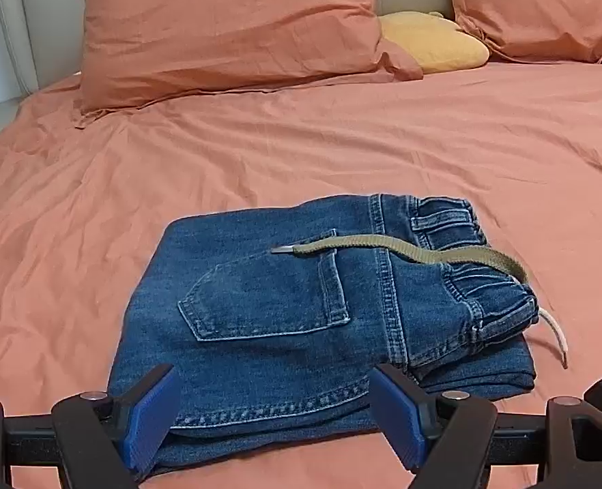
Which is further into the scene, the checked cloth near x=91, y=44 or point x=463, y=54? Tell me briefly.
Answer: I don't see a checked cloth.
